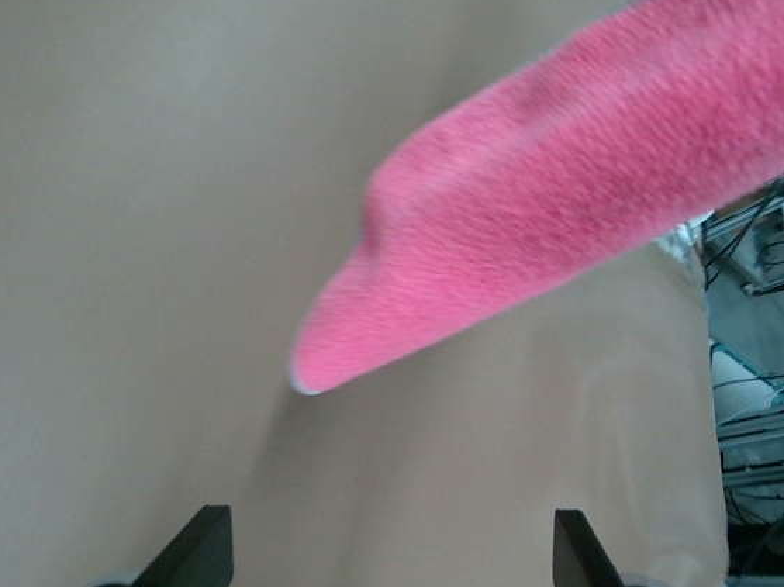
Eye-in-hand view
Which side of the fingers is the towel at (x=579, y=180) on, and how far over, in centimeters?
Answer: right by 6.3 centimetres
The towel at (x=579, y=180) is how far from the camera, in centimeters?
Answer: 19.4 centimetres
